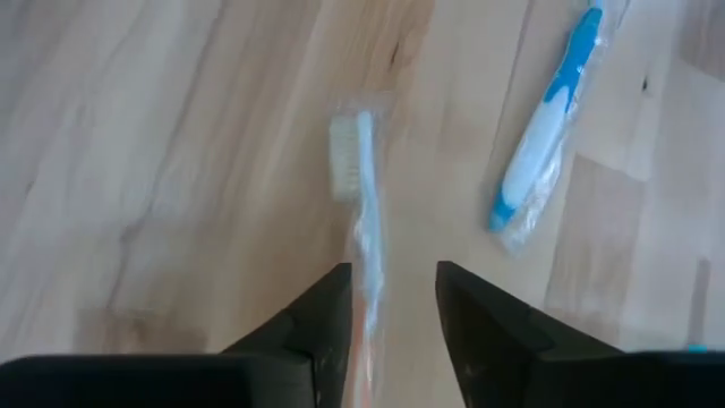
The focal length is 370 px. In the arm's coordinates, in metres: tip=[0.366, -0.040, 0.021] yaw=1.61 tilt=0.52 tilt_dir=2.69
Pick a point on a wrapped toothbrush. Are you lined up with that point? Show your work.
Wrapped toothbrush: at (361, 204)
Spot straight below the gripper: (370, 266)
Gap right in the picture ≈ -0.004 m
Gap up in the picture ≈ 0.024 m
Picture right, in the arm's axes = (cos(yaw), sin(yaw)) = (cos(1.61), sin(1.61)) = (-0.039, 0.999)
Picture up, in the arm's axes = (-sin(yaw), cos(yaw)) = (-0.999, -0.039)
Move = gap right * picture right + gap up * picture up = -0.004 * (-0.039, 0.999) + 0.024 * (-0.999, -0.039) = (-0.024, -0.005) m
New position = tip + move = (0.366, -0.040) + (-0.024, -0.005) = (0.342, -0.045) m
Distance to move = sqrt((-0.024)^2 + (-0.005)^2) = 0.025 m
Lined up (within 0.02 m)? 0.025 >= 0.02, so no
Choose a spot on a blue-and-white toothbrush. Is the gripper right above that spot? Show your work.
Blue-and-white toothbrush: at (544, 125)
Spot straight below the gripper: (370, 266)
Gap right in the picture ≈ 0.076 m
Gap up in the picture ≈ 0.060 m
Picture right, in the arm's axes = (cos(yaw), sin(yaw)) = (cos(1.61), sin(1.61)) = (-0.039, 0.999)
Picture up, in the arm's axes = (-sin(yaw), cos(yaw)) = (-0.999, -0.039)
Move = gap right * picture right + gap up * picture up = 0.076 * (-0.039, 0.999) + 0.060 * (-0.999, -0.039) = (-0.063, 0.074) m
New position = tip + move = (0.366, -0.040) + (-0.063, 0.074) = (0.303, 0.034) m
Distance to move = sqrt((-0.063)^2 + 0.074^2) = 0.097 m
Lined up (within 0.02 m)? 0.097 >= 0.02, so no
